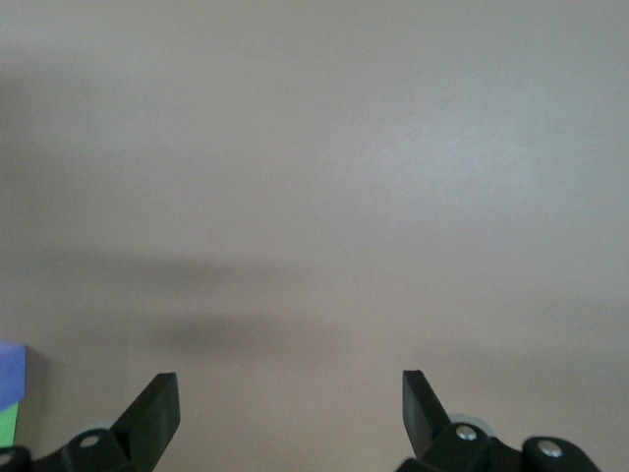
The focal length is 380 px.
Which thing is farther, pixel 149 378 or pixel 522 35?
pixel 149 378

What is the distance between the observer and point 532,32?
14.03 inches

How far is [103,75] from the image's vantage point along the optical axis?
36.4 centimetres

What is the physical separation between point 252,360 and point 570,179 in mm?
366

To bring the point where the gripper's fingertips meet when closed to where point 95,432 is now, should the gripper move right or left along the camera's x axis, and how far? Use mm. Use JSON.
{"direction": "left", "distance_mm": 51}

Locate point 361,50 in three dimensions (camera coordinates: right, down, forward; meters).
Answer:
(0.042, -0.178, 0.360)

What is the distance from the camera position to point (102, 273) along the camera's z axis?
1.259 feet

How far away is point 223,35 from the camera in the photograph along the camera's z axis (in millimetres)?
360

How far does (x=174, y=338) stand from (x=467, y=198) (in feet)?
1.074

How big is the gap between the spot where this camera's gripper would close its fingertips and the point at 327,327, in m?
0.227

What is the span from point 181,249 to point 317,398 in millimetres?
208

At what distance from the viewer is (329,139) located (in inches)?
14.50

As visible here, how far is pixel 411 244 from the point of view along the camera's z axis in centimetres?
37.7

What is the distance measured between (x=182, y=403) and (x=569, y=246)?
428 millimetres

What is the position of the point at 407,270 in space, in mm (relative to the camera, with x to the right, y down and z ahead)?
(90, 33, 380)

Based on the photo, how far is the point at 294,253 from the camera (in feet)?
1.247

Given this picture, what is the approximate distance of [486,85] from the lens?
14.23 inches

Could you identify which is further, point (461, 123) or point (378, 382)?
point (378, 382)

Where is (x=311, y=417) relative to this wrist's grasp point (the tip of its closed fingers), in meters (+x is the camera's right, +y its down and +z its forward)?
(0.005, 0.129, 0.233)

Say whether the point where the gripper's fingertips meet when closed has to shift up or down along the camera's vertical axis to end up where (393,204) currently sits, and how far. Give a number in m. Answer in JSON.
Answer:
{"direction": "up", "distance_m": 0.093}

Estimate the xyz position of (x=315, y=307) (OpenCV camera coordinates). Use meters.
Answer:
(-0.001, 0.071, 0.385)

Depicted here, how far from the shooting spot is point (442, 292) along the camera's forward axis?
1.254 ft

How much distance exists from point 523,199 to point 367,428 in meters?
0.282

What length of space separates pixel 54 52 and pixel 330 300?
14.17 inches

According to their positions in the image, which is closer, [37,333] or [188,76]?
[188,76]
